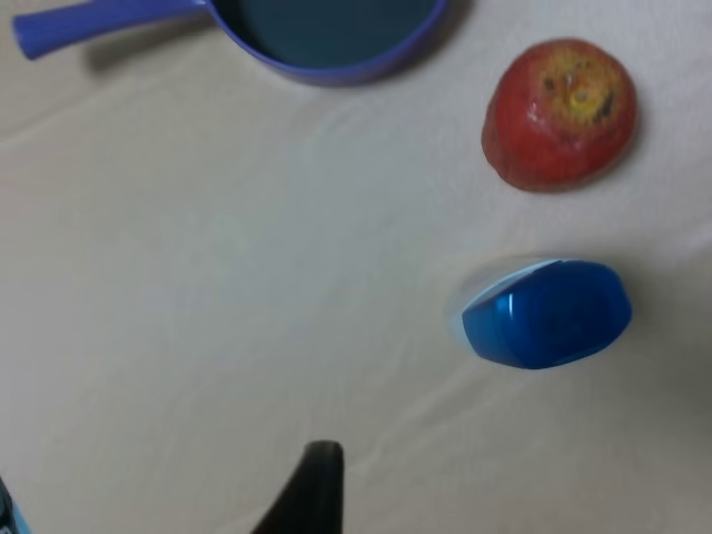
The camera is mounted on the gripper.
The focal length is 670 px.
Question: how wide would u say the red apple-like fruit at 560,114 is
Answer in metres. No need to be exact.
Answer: 0.07 m

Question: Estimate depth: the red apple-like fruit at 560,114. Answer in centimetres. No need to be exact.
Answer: 32 cm

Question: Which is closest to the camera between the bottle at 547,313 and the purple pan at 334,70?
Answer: the bottle

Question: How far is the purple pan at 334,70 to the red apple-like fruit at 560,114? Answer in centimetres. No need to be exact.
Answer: 12 cm

